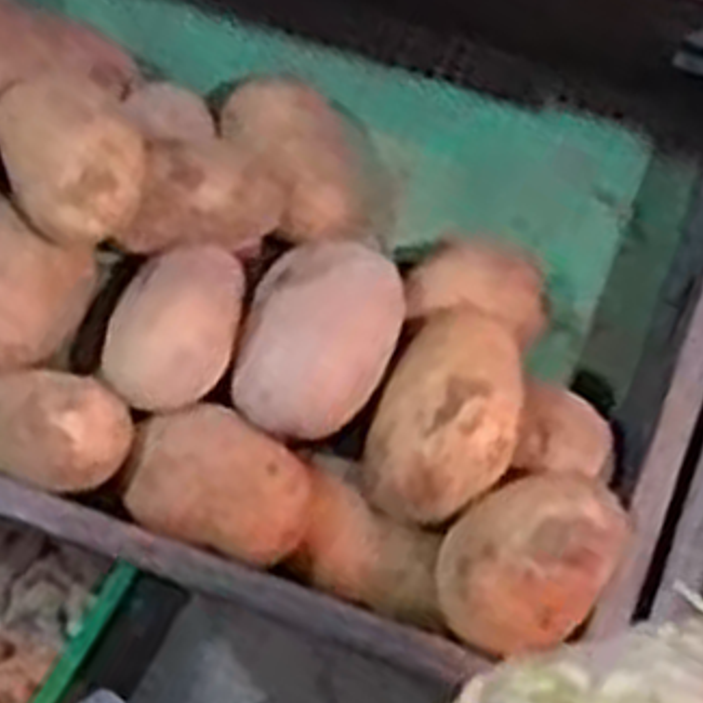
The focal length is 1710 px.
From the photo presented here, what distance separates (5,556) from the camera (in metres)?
1.438

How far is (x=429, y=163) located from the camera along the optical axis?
95.0cm

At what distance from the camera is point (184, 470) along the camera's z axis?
802 millimetres

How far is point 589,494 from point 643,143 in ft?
0.825

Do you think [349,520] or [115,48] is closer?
[349,520]

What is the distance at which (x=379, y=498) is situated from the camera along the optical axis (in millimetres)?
803

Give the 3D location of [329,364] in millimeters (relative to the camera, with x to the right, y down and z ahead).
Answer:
(-10, 6, 806)

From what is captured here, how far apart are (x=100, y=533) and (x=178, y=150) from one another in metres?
0.191

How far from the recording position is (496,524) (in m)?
0.754

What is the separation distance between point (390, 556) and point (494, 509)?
0.078 m

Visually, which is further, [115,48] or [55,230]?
[115,48]

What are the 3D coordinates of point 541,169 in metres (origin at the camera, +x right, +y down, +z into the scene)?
(0.104, -0.100, 0.940)

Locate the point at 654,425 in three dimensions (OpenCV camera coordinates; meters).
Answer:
(0.140, 0.034, 0.813)

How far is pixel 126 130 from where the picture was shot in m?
0.811

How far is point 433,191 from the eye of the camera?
0.941 m

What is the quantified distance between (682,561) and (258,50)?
15.35 inches

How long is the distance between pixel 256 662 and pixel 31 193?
71.5 cm

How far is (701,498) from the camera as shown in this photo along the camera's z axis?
806 millimetres

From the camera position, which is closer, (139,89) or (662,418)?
(662,418)

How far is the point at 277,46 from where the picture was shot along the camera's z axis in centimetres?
100.4

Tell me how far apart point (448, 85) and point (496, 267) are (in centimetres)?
15.9
